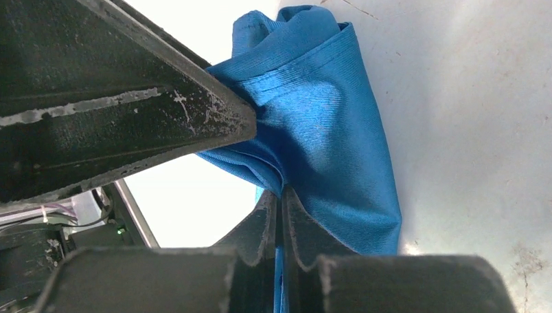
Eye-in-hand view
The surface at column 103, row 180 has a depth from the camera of 9 cm.
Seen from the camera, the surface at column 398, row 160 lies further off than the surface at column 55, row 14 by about 6 cm.
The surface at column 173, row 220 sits 31 cm from the camera.
